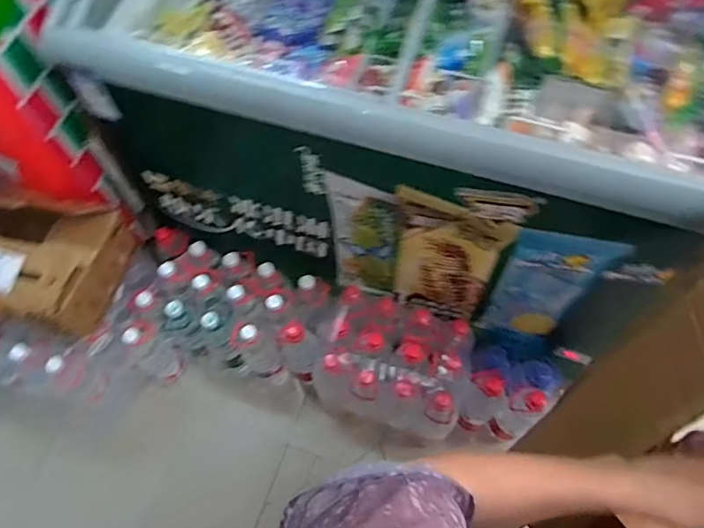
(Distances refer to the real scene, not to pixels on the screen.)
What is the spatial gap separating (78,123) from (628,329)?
1.211m

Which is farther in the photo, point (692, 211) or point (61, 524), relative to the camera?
point (61, 524)

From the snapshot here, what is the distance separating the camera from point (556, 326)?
1.118 metres

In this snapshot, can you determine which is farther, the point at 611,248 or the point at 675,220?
the point at 611,248

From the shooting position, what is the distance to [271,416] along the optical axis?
154.9 cm

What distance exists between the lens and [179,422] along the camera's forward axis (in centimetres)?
153.5

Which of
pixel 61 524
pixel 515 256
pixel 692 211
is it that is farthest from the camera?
pixel 61 524

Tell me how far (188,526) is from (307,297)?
842 millimetres

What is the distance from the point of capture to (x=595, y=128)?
2.995 feet

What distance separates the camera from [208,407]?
1530 mm

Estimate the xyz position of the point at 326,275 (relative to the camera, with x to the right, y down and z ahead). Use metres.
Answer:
(-0.062, 0.029, 1.260)

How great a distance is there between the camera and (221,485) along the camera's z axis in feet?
5.210

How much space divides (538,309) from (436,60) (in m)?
0.520

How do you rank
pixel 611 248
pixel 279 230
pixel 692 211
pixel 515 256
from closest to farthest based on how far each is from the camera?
pixel 692 211, pixel 611 248, pixel 515 256, pixel 279 230

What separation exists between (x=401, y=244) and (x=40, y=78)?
0.782 meters

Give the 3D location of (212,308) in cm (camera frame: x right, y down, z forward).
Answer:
(-32.0, 10.3, 120.1)

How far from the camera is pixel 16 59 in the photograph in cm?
98.0

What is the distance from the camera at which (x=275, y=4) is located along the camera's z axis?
1072 mm

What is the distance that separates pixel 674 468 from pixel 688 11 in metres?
0.863

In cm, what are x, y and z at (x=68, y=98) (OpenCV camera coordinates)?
(-59.8, -34.7, 111.5)

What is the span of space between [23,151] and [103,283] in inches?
12.19

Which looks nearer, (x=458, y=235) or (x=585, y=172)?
(x=585, y=172)

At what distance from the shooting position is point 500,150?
0.800 metres
